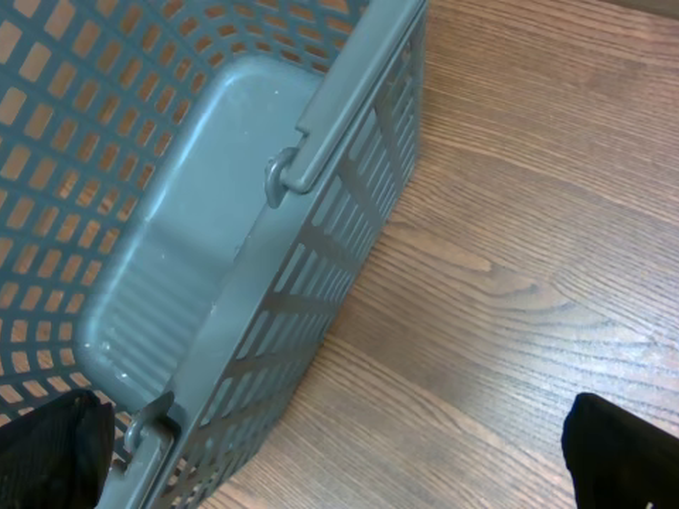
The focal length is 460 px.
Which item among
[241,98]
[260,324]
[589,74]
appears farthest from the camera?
[241,98]

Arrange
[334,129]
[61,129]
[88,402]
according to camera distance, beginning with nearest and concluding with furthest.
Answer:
1. [88,402]
2. [334,129]
3. [61,129]

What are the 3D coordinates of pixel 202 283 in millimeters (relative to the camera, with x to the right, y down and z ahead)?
(-134, 28, 445)

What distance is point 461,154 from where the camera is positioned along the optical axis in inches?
16.52

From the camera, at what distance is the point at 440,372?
392mm

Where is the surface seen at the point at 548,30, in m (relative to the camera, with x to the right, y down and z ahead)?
(0.188, -0.203, 0.419)

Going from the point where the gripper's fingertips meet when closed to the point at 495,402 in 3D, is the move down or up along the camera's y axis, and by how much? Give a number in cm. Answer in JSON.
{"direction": "down", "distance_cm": 8.6}

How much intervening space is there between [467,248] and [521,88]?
153 millimetres

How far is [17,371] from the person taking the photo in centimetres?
39.4

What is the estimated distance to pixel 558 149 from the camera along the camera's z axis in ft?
1.309

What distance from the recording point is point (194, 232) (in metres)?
0.456

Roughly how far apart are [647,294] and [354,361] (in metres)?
0.241

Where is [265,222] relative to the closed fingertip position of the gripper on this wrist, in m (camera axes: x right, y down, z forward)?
(-0.022, -0.045, 0.063)

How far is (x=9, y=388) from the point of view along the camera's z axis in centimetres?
38.3

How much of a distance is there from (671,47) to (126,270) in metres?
0.538

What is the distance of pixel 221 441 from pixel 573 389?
0.896 feet

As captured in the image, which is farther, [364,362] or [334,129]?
[364,362]

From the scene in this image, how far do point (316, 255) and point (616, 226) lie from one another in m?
0.274

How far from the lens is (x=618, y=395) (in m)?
0.356

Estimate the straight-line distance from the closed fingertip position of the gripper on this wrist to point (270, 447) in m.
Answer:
0.358

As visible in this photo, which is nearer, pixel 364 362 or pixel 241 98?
pixel 364 362

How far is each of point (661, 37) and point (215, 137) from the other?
1.346 ft

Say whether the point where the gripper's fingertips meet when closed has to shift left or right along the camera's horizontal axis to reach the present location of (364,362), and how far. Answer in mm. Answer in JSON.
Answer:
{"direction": "right", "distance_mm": 25}

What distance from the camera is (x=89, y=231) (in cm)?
42.1

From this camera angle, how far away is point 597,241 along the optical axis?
0.379m

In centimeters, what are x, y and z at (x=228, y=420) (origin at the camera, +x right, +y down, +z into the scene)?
(-5.9, 8.9, 24.3)

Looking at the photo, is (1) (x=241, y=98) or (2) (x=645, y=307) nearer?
(2) (x=645, y=307)
